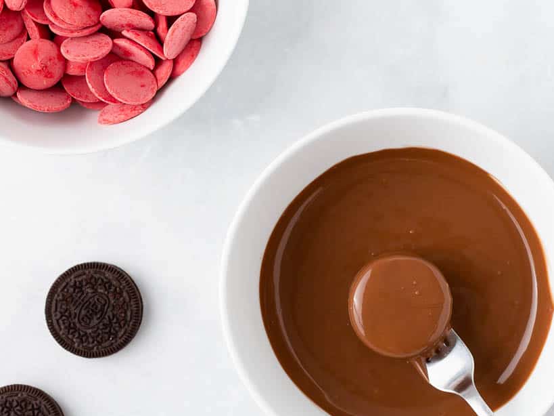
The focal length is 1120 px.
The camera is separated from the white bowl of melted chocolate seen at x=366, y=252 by 49.3 centimeters.
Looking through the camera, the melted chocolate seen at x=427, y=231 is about 49.2 centimeters away.
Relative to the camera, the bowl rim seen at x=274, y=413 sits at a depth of 46.9 centimeters.
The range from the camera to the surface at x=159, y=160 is 51.7 centimeters.
